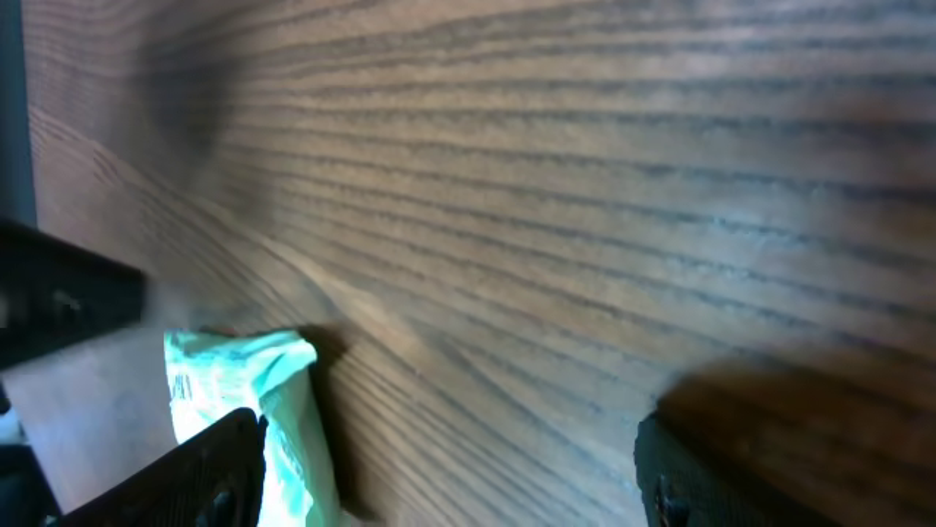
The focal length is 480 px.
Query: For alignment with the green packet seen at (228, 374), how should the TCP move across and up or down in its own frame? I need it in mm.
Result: 75 left; 24 down
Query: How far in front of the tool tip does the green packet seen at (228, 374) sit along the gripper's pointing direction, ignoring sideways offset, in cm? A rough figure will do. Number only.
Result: 5
